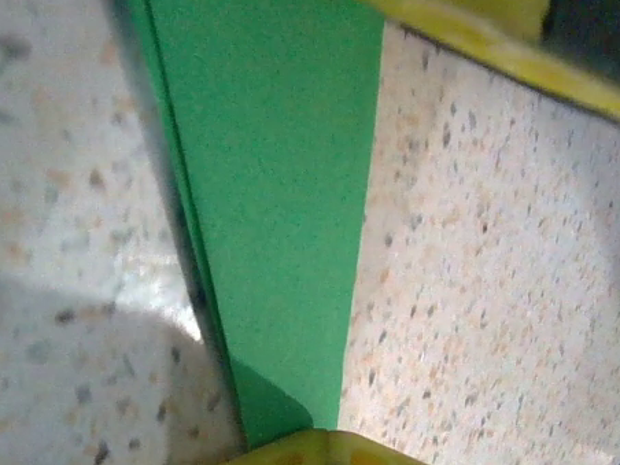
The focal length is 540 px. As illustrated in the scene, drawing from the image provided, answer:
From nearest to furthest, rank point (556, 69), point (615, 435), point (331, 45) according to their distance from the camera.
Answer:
point (556, 69) → point (331, 45) → point (615, 435)

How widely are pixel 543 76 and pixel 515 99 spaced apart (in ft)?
0.224

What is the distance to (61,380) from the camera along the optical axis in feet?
0.205

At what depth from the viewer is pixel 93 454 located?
66 mm

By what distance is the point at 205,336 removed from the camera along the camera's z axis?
76 millimetres

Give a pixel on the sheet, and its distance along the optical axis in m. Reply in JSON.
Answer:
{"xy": [279, 185], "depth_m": 0.080}

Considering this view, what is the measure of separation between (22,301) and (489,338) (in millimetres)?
111

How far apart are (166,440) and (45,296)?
2.7cm

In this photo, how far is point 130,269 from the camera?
6.7cm

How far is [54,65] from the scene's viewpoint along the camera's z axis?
58 mm

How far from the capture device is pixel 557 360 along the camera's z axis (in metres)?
0.170

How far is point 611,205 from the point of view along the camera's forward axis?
18.2cm

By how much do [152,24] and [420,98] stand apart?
54 millimetres

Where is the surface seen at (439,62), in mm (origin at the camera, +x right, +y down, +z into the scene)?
(25, -32, 104)

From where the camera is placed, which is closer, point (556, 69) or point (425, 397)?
point (556, 69)

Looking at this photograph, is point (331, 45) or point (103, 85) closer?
point (103, 85)

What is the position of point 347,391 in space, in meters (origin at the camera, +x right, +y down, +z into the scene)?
(0.007, 0.030, 0.099)

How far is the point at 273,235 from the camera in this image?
3.14 inches
